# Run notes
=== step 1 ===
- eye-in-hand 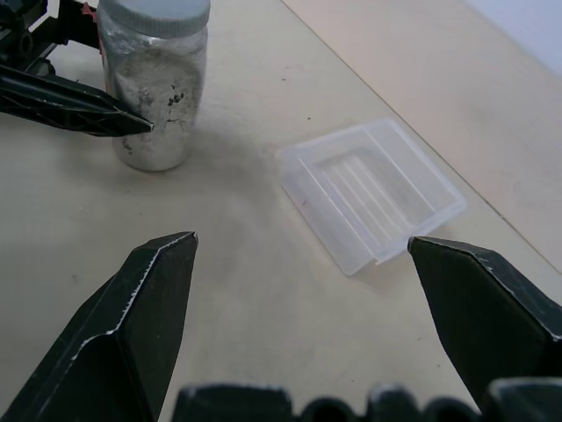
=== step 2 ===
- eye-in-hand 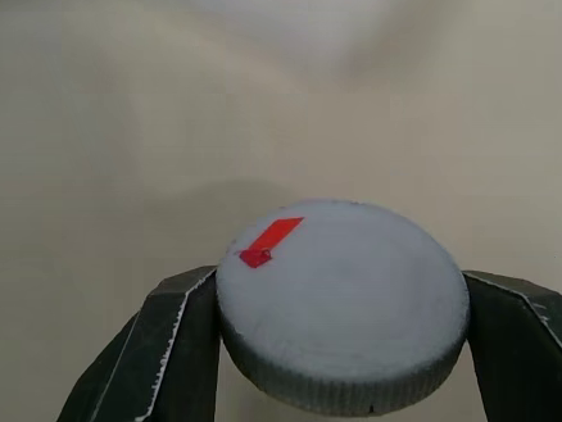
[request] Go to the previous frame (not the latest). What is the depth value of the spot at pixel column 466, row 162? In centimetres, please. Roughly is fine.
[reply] The depth is 33 cm.
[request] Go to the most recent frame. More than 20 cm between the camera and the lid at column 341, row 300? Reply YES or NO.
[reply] NO
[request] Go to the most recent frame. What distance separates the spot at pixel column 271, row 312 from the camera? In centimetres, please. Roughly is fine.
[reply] That's 8 cm.
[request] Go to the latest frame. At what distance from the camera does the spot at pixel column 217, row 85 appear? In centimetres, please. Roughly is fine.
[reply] 18 cm, roughly.
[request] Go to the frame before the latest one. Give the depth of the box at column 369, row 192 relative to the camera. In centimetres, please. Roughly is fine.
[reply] It's about 27 cm away.
